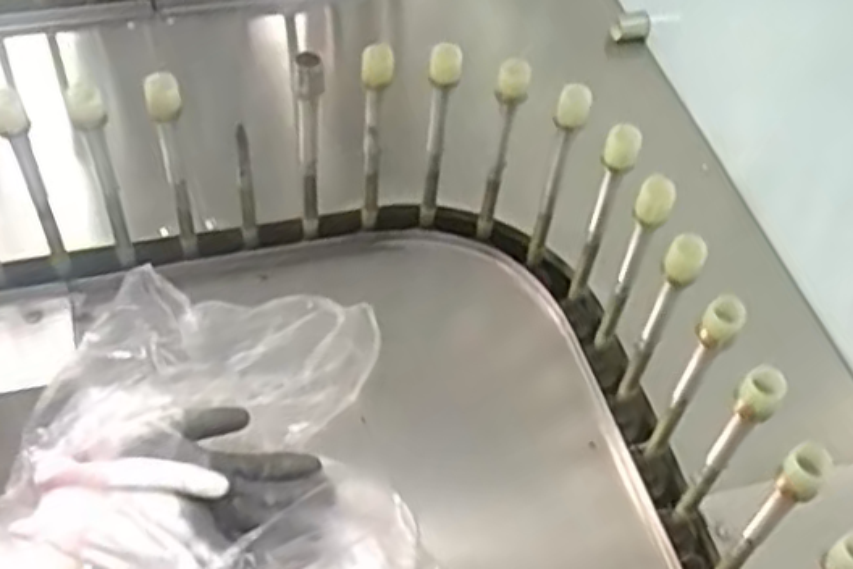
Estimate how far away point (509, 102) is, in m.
0.781
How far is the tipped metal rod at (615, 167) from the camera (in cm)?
75.3
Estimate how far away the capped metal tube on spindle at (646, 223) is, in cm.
72.2
